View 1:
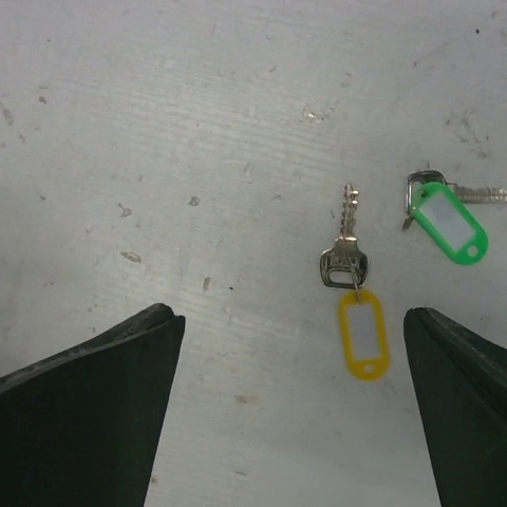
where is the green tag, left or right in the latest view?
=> Right.
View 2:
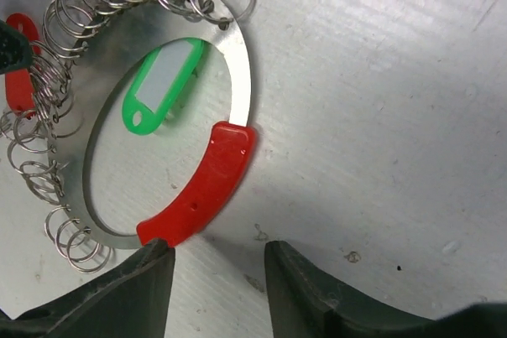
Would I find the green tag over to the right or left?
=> Left.
